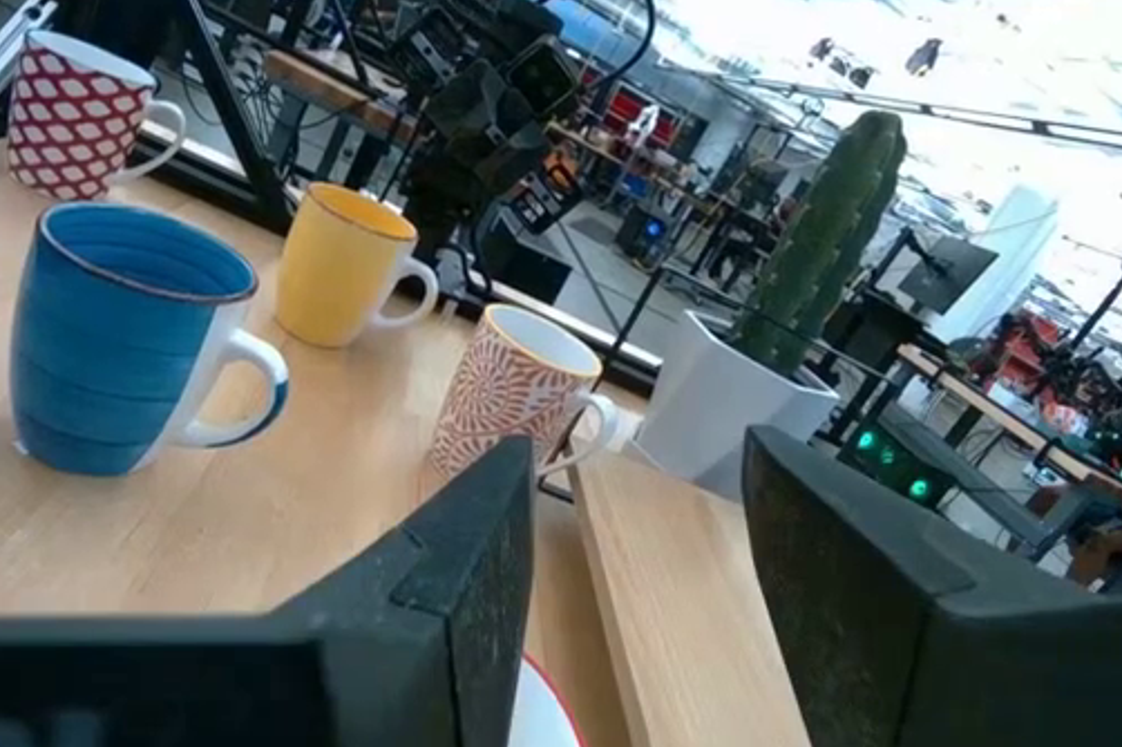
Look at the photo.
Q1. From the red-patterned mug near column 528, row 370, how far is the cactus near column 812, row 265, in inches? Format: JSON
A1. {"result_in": 11}

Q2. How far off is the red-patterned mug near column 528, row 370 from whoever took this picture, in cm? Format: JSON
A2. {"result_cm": 43}

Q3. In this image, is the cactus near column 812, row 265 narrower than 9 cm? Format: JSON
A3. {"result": true}

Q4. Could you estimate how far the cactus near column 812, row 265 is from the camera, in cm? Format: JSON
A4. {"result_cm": 57}

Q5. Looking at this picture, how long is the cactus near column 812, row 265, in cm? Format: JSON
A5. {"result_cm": 21}

